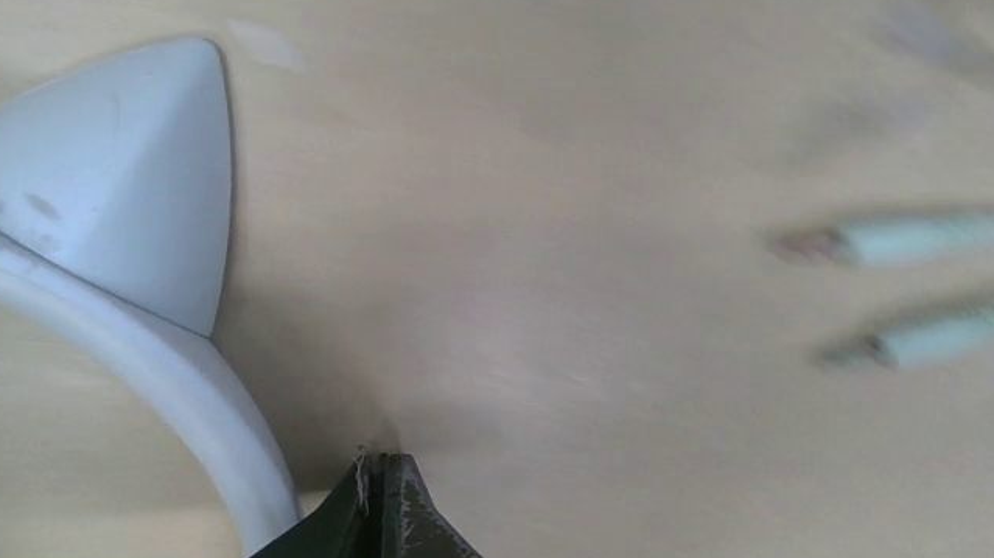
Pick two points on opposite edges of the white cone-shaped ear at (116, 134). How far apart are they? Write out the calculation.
True size ≈ 4.1 cm
Opposite edges: (53, 263), (162, 44)
Size in pixels = √((162 - 53)² + (263 - 44)²) = 245 px
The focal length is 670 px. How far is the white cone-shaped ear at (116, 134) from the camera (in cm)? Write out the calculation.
Depth = focal length × true size / size in pixels = 670 × 4.1 / 245 = 11.2 cm
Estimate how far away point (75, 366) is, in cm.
13.3
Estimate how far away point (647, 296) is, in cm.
14.4
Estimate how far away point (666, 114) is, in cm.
13.0
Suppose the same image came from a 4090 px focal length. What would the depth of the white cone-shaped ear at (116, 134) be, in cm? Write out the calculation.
Depth = focal length × true size / size in pixels = 4090 × 4.1 / 245 = 68.4 cm
